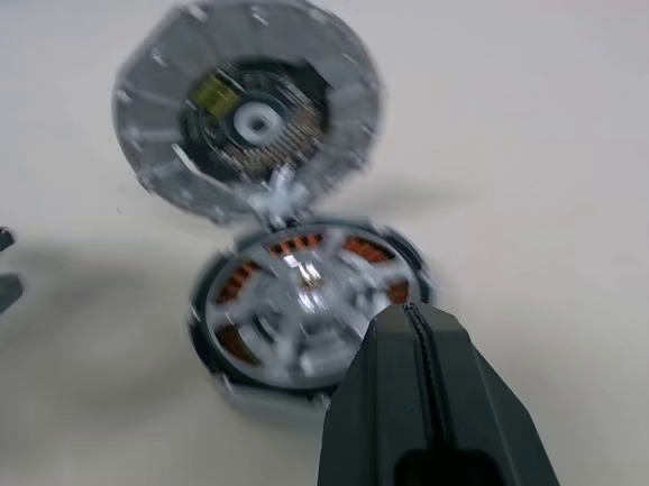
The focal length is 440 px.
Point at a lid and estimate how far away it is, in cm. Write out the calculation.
Location: (245, 101)
Edges: (113, 112), (378, 112)
Apparent size = 378 - 113 = 265 px
Actual size ≈ 9.8 cm
Distance from the camera = focal length * actual size / apparent size = 440 * 9.8 / 265 = 16.3 cm
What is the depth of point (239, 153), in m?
0.174
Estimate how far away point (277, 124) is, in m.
0.173
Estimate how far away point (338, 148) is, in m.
0.185
